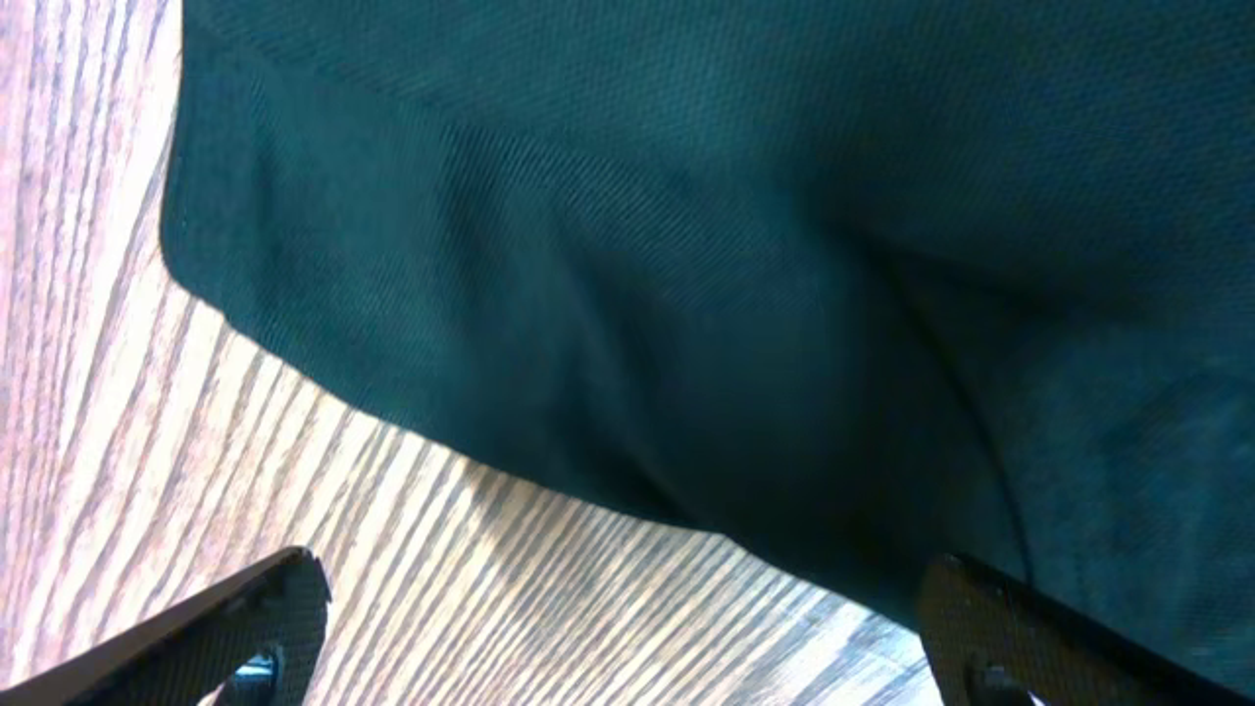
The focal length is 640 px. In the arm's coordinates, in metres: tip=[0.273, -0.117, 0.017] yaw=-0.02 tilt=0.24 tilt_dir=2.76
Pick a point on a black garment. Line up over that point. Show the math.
Black garment: at (773, 263)
Spot straight below the gripper: (652, 494)
Offset right in the picture: about 0.018 m
Offset up in the picture: about 0.044 m
Picture right, in the arm's axes = (cos(yaw), sin(yaw)) = (cos(-0.02), sin(-0.02)) = (1.000, -0.020)
Picture up, in the arm's axes = (-sin(yaw), cos(yaw)) = (0.020, 1.000)
Move = offset right * picture right + offset up * picture up = 0.018 * (1.000, -0.020) + 0.044 * (0.020, 1.000) = (0.019, 0.044) m
Target = tip + move = (0.273, -0.117) + (0.019, 0.044) = (0.292, -0.073) m
Length of the move = sqrt(0.019^2 + 0.044^2) = 0.048 m
Lined up before the move (within 0.02 m)? 0.048 >= 0.02, so no
